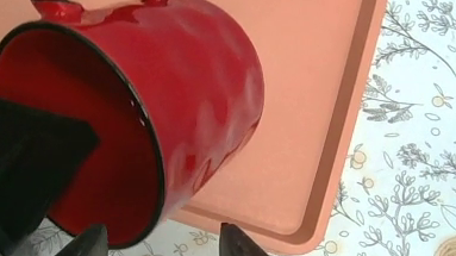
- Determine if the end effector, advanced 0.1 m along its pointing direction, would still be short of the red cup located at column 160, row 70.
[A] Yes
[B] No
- B
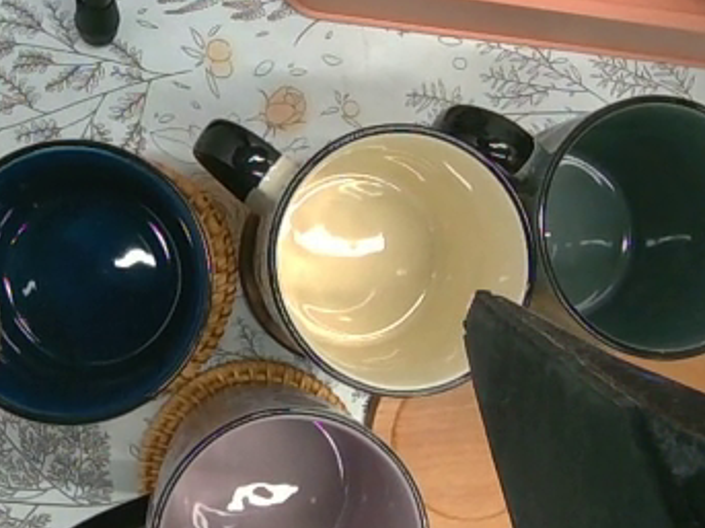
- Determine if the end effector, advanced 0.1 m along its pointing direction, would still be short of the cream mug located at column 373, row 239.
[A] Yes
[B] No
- A
